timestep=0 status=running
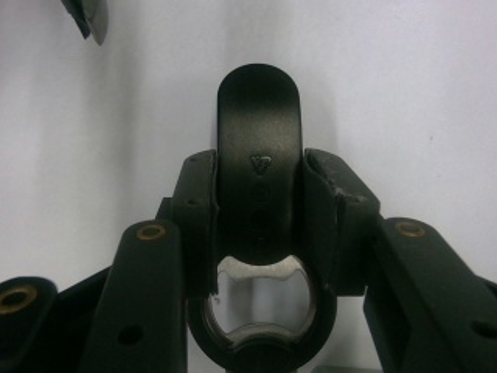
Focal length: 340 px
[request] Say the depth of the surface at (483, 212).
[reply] 0.121 metres.
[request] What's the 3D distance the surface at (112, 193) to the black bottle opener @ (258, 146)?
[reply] 0.068 metres.
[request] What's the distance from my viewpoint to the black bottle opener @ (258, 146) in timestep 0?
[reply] 0.097 metres.
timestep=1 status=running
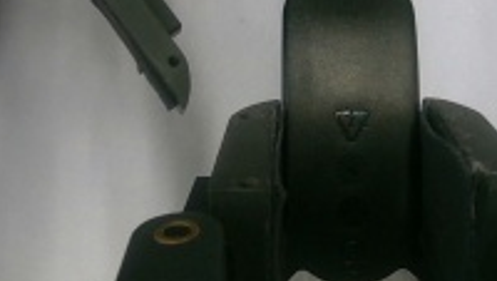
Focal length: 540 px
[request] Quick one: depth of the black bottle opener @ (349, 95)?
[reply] 0.093 metres.
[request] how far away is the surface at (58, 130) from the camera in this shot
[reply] 0.227 metres.
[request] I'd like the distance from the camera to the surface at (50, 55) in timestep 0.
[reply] 0.144 metres.
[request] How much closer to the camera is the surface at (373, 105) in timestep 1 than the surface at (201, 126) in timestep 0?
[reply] 0.040 metres.
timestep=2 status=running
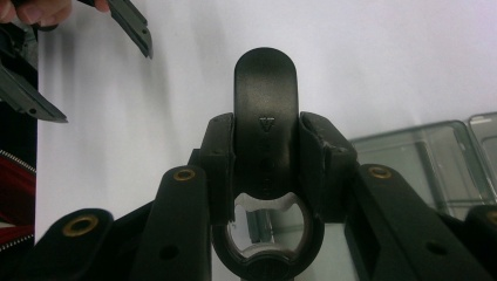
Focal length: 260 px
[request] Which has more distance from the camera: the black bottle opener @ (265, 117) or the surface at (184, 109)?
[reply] The surface at (184, 109).
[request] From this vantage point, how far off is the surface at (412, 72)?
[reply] 0.204 metres.
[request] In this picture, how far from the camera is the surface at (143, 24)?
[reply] 0.167 metres.
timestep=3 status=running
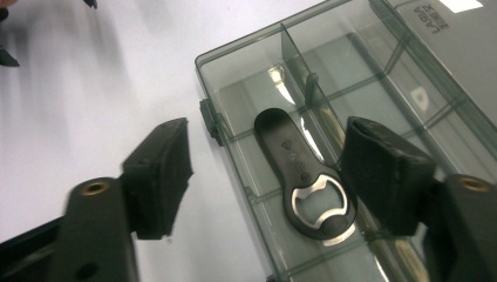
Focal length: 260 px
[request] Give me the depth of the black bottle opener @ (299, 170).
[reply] 0.170 metres.
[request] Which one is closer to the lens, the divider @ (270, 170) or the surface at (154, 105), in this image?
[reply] The divider @ (270, 170).
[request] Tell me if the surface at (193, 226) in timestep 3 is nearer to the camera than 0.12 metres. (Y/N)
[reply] N.
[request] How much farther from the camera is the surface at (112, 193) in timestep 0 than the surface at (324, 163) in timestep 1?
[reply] 0.040 metres.
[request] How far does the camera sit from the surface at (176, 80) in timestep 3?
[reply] 0.223 metres.
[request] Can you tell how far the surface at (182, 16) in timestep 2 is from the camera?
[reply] 0.250 metres.
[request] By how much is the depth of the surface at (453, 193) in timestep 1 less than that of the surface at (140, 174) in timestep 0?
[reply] 0.054 metres.
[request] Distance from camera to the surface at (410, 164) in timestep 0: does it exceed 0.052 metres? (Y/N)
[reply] Y.
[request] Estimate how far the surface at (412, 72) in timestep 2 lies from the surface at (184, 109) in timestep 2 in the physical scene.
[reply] 0.192 metres.
